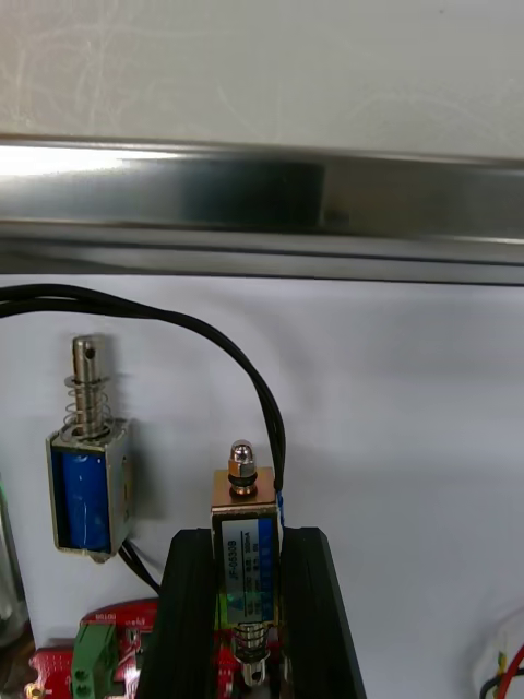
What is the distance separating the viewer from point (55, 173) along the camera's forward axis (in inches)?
2.37

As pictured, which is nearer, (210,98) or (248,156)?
(248,156)

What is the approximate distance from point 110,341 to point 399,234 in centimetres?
6.6

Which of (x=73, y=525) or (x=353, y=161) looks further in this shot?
(x=73, y=525)

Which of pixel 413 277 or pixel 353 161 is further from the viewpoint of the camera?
pixel 413 277

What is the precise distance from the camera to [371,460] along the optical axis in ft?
0.364

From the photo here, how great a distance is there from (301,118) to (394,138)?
1.9cm

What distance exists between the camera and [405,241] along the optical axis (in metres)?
0.065

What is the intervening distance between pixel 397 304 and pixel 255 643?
8.8 cm

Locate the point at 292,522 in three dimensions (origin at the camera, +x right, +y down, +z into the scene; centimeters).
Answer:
(1.1, 5.0, 11.7)

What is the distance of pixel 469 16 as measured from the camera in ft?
0.263

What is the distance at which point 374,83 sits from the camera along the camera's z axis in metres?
0.084

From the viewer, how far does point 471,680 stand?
14.1 centimetres

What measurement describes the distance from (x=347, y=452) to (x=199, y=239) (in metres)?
0.070

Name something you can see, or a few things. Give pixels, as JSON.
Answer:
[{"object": "black cable", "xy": [218, 339]}]

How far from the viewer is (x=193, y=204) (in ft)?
0.203

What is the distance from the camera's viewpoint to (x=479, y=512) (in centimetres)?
11.8

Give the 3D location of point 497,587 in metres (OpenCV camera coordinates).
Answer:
(0.074, 0.075, 0.127)
